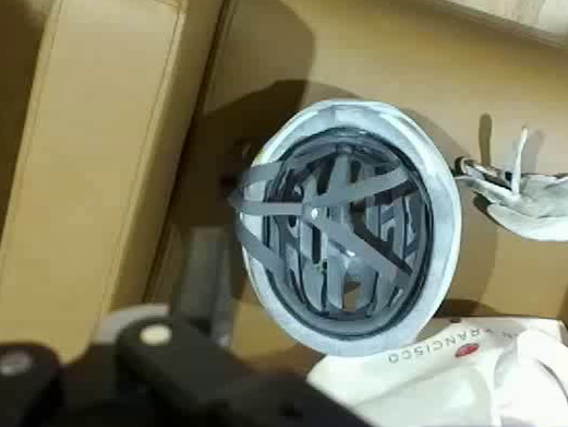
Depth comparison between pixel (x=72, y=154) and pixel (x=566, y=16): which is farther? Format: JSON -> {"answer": "pixel (x=566, y=16)"}
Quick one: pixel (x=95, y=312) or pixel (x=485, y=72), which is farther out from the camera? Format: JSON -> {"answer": "pixel (x=485, y=72)"}
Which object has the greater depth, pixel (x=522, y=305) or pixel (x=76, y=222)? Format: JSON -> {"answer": "pixel (x=522, y=305)"}
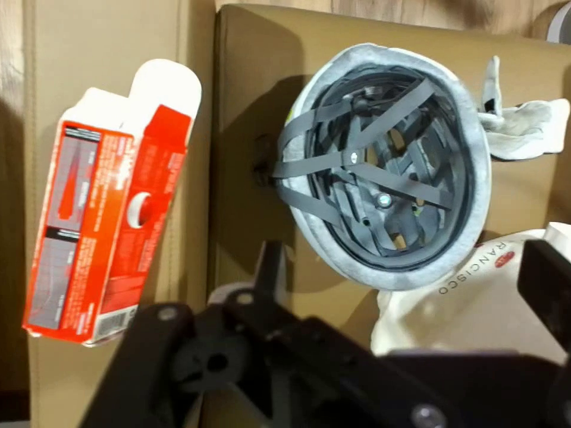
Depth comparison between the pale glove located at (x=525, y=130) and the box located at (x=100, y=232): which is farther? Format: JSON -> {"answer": "pale glove"}
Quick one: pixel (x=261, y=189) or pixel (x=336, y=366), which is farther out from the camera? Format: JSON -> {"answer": "pixel (x=261, y=189)"}
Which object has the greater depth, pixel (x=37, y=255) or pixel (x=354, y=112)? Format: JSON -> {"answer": "pixel (x=354, y=112)"}
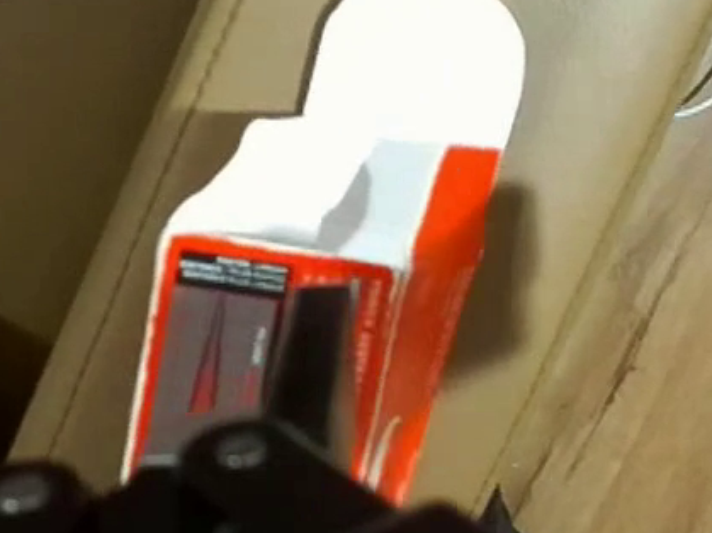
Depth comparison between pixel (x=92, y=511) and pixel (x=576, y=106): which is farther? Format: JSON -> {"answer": "pixel (x=576, y=106)"}
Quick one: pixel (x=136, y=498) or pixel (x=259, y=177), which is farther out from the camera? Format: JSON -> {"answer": "pixel (x=259, y=177)"}
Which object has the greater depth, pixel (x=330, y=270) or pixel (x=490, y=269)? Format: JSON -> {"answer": "pixel (x=490, y=269)"}
